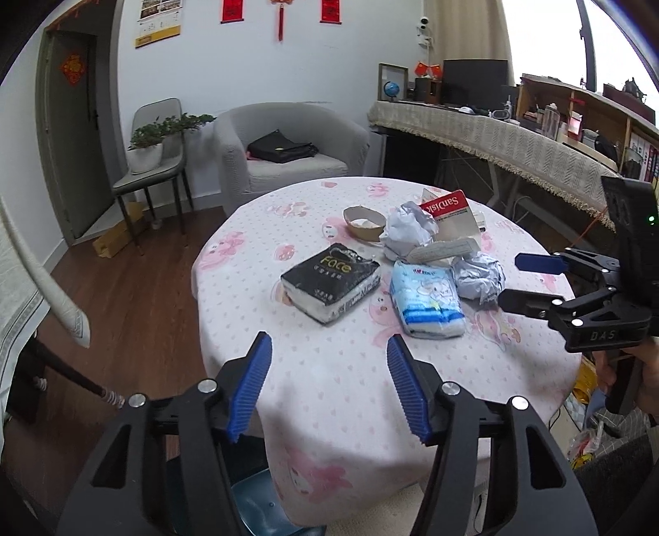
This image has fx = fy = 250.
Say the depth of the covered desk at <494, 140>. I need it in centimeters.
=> 73.7 cm from the camera.
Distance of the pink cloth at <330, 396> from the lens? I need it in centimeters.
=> About 14.5 cm.
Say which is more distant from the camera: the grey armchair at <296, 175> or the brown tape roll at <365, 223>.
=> the grey armchair
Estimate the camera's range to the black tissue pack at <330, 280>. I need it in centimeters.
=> Roughly 19.9 cm.
